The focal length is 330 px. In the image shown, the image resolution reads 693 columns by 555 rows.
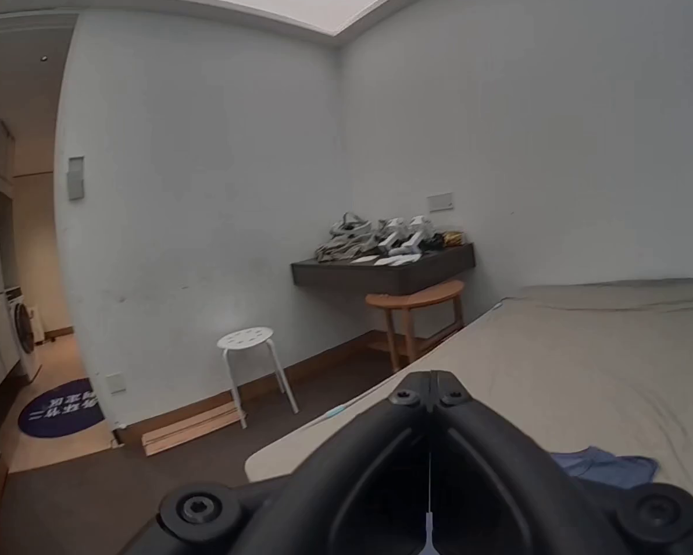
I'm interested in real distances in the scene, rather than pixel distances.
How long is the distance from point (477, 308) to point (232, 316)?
140.2 cm

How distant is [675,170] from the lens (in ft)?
2.674

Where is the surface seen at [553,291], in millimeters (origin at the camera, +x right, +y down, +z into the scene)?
(935, 90, 1303)

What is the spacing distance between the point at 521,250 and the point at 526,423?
1148 millimetres

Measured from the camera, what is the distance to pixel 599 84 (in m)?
0.963

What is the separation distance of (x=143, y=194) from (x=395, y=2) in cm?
185.6

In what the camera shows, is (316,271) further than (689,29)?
Yes

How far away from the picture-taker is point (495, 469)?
2.49 inches

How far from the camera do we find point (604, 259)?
1.165 meters

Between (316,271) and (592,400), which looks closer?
(592,400)

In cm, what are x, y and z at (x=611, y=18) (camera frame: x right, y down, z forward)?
(111.9, -115.1, 79.8)

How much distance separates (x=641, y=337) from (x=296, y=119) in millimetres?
2200

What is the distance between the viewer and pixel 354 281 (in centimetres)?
162.8

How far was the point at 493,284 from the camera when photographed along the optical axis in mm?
1665

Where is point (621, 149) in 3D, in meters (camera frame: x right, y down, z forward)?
(1.154, -0.531, 0.983)

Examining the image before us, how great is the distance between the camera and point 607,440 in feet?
1.404

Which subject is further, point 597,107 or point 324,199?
point 324,199

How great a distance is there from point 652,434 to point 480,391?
0.422 m

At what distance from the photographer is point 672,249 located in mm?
903

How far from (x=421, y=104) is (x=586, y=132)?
985 millimetres

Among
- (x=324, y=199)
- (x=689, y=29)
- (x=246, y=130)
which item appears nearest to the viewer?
(x=689, y=29)

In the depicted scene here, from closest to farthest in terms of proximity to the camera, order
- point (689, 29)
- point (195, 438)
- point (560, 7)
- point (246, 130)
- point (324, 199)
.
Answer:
point (689, 29)
point (560, 7)
point (195, 438)
point (246, 130)
point (324, 199)

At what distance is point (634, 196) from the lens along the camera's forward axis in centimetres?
99.2
